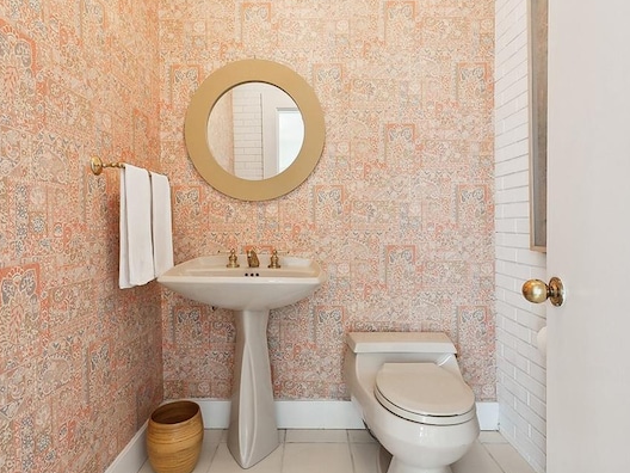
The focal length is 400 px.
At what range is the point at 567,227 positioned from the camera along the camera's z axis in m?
0.75

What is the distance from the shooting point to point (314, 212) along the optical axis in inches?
78.1

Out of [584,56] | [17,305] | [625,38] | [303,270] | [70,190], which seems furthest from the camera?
[303,270]

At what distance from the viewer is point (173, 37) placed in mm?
1952

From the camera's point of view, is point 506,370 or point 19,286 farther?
point 506,370

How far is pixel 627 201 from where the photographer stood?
59 centimetres

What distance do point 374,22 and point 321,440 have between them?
2.04 metres

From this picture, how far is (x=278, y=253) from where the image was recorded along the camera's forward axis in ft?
6.52

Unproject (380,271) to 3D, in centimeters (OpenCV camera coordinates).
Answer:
(32, 17, 200)

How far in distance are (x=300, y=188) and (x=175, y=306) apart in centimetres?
86

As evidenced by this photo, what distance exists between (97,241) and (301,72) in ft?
4.01

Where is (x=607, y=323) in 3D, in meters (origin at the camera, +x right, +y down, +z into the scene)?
(0.46, 0.13, 0.63)

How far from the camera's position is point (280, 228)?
199 cm

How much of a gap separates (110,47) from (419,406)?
5.61 feet

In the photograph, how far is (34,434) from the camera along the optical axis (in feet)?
3.50

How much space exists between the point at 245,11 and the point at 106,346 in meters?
1.64

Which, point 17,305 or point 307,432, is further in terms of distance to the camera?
point 307,432

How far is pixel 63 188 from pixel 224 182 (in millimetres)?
834

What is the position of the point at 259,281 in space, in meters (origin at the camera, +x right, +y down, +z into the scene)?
(-0.20, 0.16, 1.46)

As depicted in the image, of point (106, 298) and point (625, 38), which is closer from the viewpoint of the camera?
point (625, 38)

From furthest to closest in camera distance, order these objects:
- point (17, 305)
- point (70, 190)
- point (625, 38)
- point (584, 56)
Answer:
point (70, 190) → point (17, 305) → point (584, 56) → point (625, 38)

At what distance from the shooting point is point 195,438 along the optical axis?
1632 millimetres

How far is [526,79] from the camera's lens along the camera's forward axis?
5.50 ft
